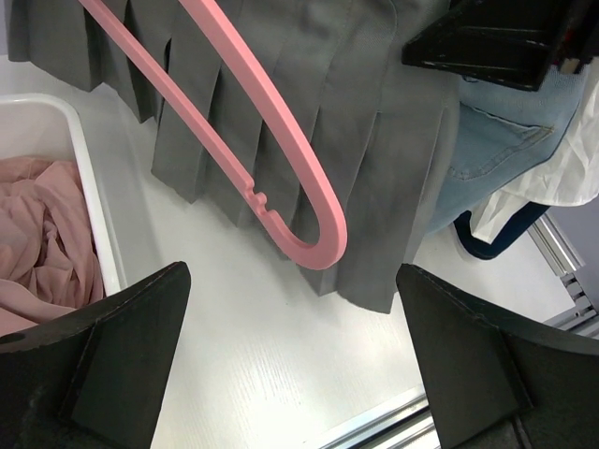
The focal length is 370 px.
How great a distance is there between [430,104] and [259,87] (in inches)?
6.50

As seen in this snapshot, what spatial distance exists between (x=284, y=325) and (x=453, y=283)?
314 millimetres

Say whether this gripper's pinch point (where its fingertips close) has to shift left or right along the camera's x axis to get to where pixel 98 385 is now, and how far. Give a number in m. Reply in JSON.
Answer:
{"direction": "left", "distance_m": 0.044}

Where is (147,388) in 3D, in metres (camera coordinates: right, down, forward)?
(-0.046, 0.048, 0.108)

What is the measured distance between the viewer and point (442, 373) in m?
0.11

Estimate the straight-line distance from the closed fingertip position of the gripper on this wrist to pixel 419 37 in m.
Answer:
0.17

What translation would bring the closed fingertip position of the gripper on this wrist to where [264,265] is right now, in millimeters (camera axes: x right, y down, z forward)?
(-54, 38, 413)

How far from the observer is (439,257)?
65.2 centimetres

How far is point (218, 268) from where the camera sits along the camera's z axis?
0.54 m

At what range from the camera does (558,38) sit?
18.6 centimetres

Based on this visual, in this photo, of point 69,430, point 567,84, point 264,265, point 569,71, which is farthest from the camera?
point 264,265

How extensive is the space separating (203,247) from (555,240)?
655 millimetres

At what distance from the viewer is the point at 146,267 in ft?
1.69

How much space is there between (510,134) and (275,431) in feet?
1.46

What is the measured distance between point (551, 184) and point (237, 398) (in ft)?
1.55

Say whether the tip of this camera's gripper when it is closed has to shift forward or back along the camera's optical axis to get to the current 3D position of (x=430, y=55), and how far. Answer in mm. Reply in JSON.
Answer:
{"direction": "forward", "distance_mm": 78}

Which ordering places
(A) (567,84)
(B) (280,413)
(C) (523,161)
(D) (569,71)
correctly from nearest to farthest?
1. (D) (569,71)
2. (A) (567,84)
3. (C) (523,161)
4. (B) (280,413)

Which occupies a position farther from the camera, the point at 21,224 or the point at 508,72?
the point at 21,224

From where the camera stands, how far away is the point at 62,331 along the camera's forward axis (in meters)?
0.08

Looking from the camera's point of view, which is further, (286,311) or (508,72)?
(286,311)

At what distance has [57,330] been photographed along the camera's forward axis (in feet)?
0.26

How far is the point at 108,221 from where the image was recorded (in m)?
0.53

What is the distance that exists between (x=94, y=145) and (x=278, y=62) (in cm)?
40.7

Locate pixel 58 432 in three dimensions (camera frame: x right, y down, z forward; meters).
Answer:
(-0.048, 0.040, 0.071)

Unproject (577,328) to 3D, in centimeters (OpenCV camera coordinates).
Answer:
(52.6, 19.2, 68.5)

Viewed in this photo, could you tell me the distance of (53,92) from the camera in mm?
584

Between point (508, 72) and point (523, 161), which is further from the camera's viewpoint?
point (523, 161)
